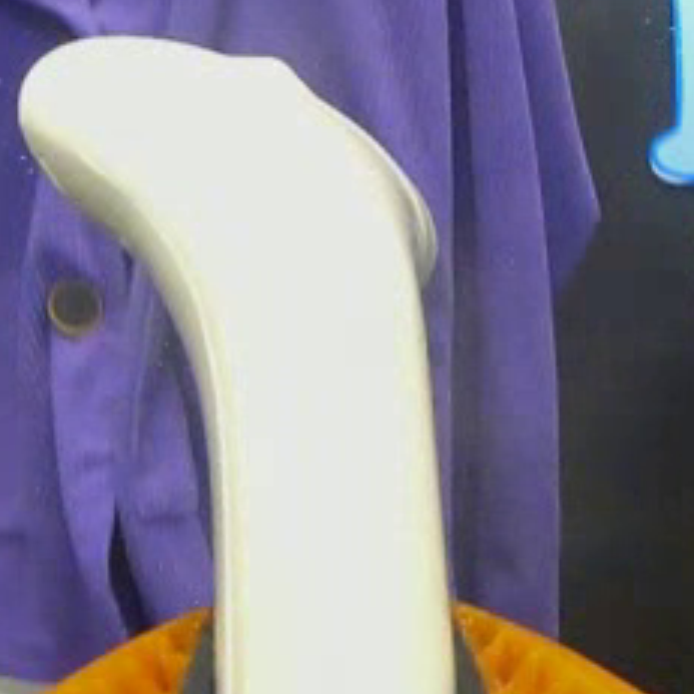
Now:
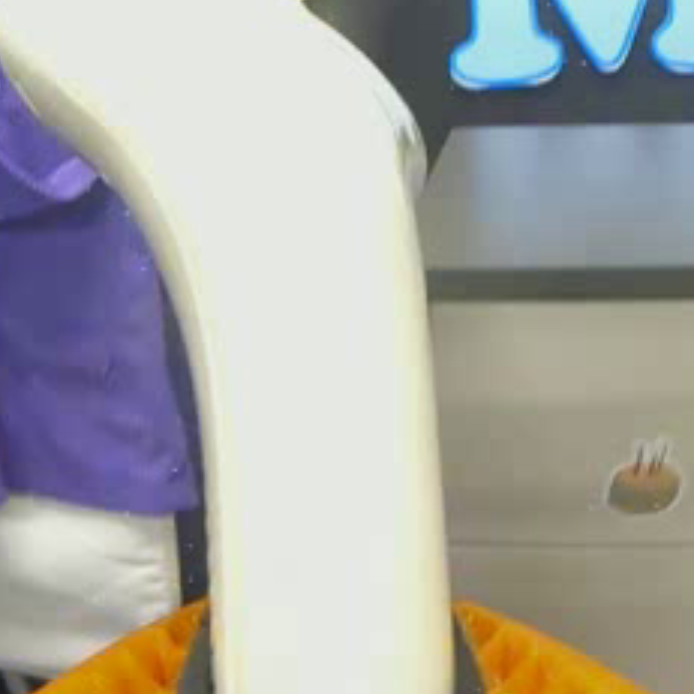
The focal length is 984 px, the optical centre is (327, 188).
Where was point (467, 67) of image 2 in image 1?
[668, 160]
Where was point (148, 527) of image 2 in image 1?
out of view
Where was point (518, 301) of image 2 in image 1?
out of view
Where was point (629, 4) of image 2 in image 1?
out of view
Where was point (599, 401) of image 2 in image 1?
out of view
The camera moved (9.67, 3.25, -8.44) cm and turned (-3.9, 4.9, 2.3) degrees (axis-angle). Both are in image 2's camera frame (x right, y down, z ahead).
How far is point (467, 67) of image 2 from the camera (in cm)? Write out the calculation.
Match in image 1: (668, 160)
Lens distortion: too large to triangulate
Estimated depth ≈ 95.1 cm
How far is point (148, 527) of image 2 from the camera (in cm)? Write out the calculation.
Match in image 1: out of view, so can't triangulate
Estimated depth ≈ 45.5 cm
